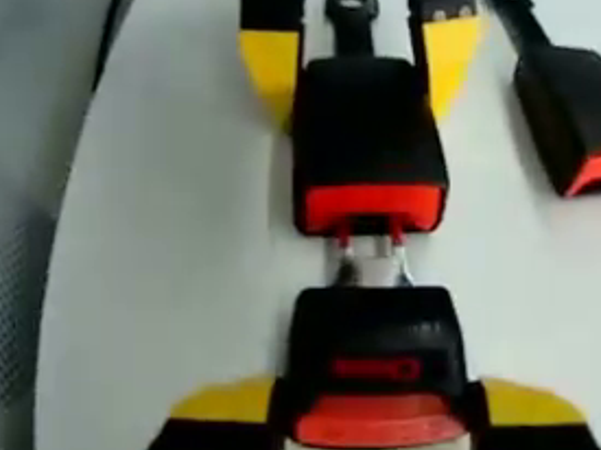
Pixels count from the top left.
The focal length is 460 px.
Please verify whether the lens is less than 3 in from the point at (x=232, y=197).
nope

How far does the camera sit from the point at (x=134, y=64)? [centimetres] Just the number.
21.2

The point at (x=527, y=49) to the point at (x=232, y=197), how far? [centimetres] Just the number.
14.3

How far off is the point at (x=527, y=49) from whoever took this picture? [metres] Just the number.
0.177

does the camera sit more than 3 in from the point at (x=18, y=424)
yep

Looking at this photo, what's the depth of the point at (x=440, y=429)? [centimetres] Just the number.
11.1

